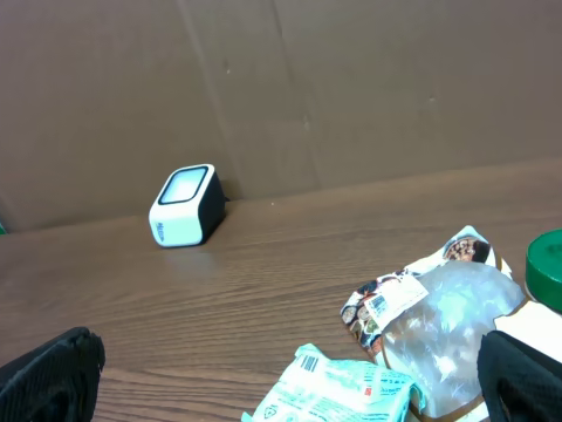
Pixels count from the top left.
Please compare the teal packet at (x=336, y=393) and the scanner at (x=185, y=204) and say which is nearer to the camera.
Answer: Pretty sure it's the teal packet.
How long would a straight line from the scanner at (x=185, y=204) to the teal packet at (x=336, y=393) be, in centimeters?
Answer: Around 38.2 cm.
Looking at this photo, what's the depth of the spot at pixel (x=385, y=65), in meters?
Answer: Depth: 0.529 m.
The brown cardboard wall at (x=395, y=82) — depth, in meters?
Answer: It's roughly 0.536 m from the lens.
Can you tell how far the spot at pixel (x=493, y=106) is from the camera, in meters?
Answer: It's roughly 0.514 m from the lens.
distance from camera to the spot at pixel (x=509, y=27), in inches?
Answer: Close to 18.4 in.
